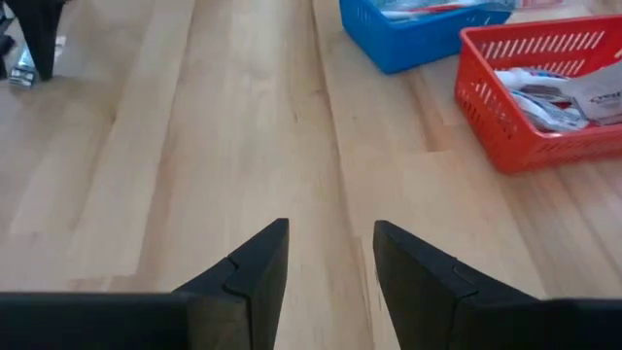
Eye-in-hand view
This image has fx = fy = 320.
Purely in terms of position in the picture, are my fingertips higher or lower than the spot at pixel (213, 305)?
higher
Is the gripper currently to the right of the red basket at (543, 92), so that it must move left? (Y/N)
N
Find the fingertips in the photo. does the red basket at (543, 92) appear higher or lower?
higher
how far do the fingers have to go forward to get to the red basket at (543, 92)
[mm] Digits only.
156
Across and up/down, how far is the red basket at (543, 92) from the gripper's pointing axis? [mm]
right by 172, up by 31
